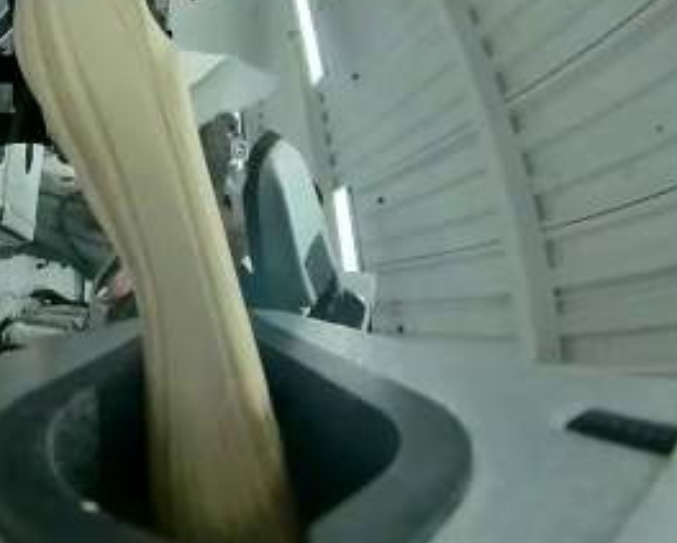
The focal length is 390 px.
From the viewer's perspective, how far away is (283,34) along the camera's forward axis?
12.014 ft

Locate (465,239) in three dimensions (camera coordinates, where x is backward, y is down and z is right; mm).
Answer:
(-2515, -170, 776)

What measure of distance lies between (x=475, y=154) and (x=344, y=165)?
4.913ft

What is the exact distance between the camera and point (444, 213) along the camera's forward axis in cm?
262.9

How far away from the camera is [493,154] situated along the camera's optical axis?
200.0 centimetres

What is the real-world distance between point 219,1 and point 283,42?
0.865 metres

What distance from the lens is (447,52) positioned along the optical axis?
2304mm

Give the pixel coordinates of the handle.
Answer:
(144, 244)

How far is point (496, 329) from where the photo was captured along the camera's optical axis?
2400 mm

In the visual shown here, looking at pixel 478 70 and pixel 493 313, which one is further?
pixel 493 313

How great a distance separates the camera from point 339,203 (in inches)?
120.38

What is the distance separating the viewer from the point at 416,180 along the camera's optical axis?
281.4cm

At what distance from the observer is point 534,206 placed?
6.691ft

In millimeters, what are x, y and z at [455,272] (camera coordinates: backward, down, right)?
(-2628, 25, 732)

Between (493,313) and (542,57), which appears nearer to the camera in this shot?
(542,57)

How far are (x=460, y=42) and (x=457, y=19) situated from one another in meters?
0.177

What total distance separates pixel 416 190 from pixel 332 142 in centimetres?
126.9
